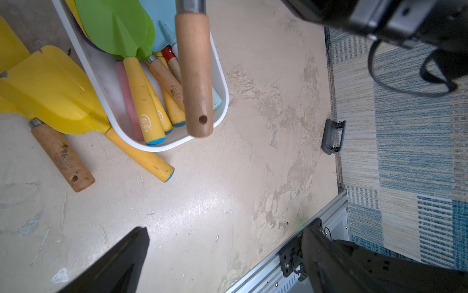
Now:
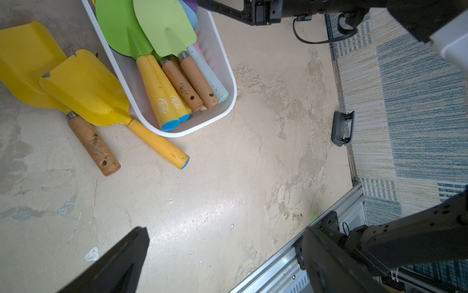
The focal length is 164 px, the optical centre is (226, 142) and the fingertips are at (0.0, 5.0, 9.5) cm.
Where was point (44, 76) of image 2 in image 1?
[1, 76]
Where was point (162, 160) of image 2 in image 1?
[144, 171]
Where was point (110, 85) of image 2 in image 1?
[85, 88]
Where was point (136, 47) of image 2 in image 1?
[124, 45]
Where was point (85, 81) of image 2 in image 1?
[53, 82]
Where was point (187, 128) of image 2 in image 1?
[173, 140]
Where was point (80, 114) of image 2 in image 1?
[47, 122]
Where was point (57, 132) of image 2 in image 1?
[19, 140]
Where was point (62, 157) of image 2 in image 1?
[25, 169]
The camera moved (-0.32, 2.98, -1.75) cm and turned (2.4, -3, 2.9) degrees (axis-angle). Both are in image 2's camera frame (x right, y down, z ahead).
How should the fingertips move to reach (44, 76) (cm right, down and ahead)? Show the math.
Same point in image 1: (1, 76)
Lens distortion: small
With the camera's turn undone = (1, 76) rotated by (-2.4, 3, -2.9) degrees = (24, 98)
Disparity in y = 98 - 76 = 22 px
Pixels from centre = 98 - 142 = -44 px
Depth = (focal length × move down - pixels from centre × move ahead) / disparity = (164 × 2.98 - (-44) × (-1.75)) / 22 = (488.72 - 77) / 22 = 411.72 / 22 = 18.7 cm
Right of the camera ≈ -20.9 cm
Down from the camera ≈ -7.0 cm
From the fingertips = (right, down, depth) - fingertips = (-20.9, -7.0, 18.7) - (0.0, 5.0, 9.5) = (-20.9, -12.0, 9.2) cm
Between the fingers? no
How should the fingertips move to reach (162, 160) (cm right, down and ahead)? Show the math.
Same point in image 1: (144, 171)
Lens distortion: small
With the camera's turn undone = (144, 171) rotated by (-2.4, 3, -2.9) degrees = (156, 181)
Disparity in y = 181 - 160 = 21 px
Pixels from centre = 181 - 142 = 39 px
Depth = (focal length × move down - pixels from centre × move ahead) / disparity = (164 × 2.98 - 39 × (-1.75)) / 21 = (488.72 - (-68.25)) / 21 = 556.97 / 21 = 26.5 cm
Right of the camera = (x - centre x) × depth / focal length = (162 - 226) × 26.5 / 164 = -10.3 cm
Down from the camera = (y - centre y) × depth / focal length = (160 - 142) × 26.5 / 164 = 2.9 cm
From the fingertips = (right, down, depth) - fingertips = (-10.3, 2.9, 26.5) - (0.0, 5.0, 9.5) = (-10.3, -2.1, 17.0) cm
Between the fingers? no
